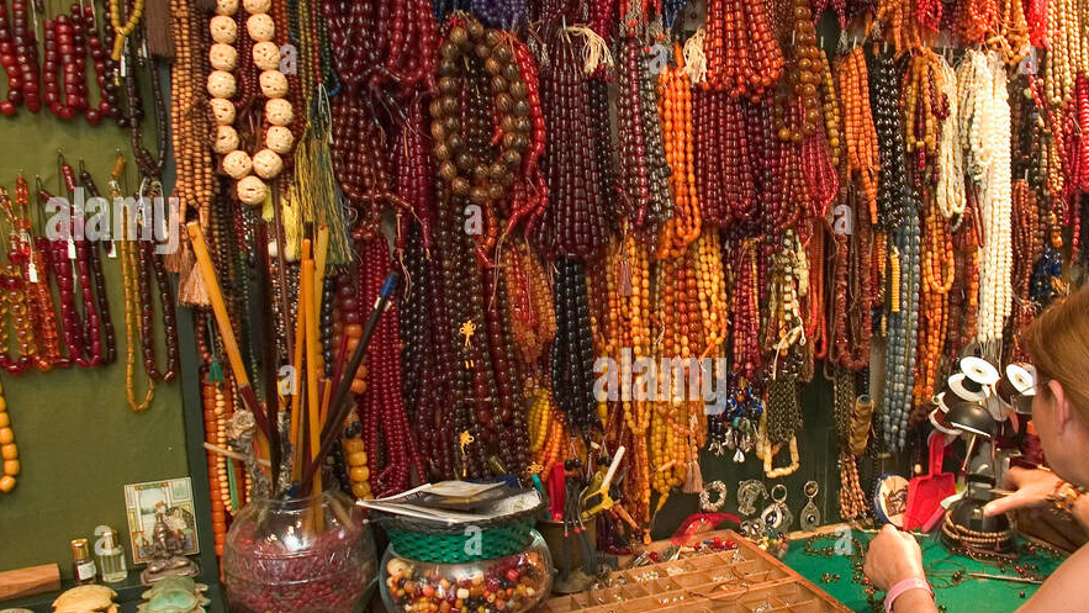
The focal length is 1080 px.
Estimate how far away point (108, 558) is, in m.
2.023
